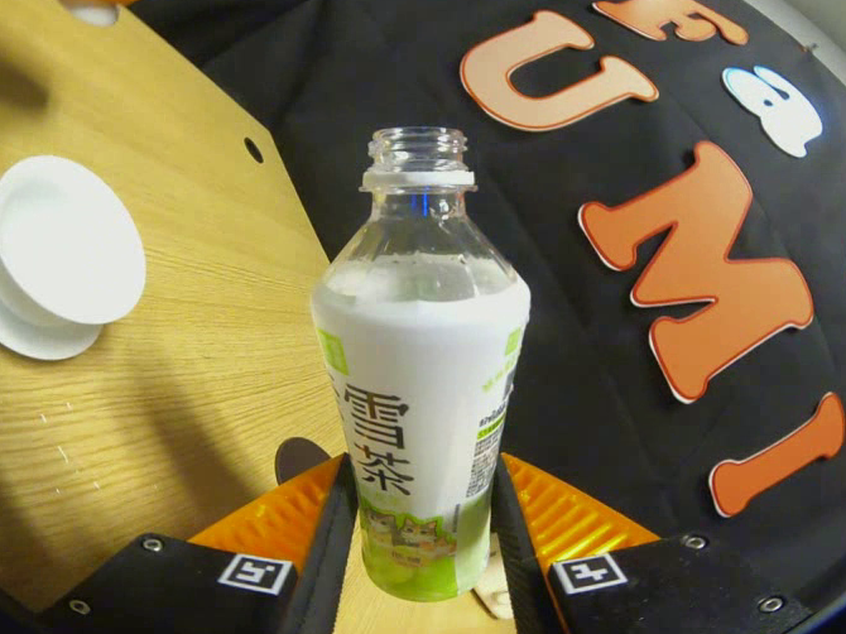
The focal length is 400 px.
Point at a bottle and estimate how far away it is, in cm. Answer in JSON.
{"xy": [419, 301], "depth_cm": 7.9}
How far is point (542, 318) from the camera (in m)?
0.53
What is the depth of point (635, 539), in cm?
7.2
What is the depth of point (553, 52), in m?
0.56
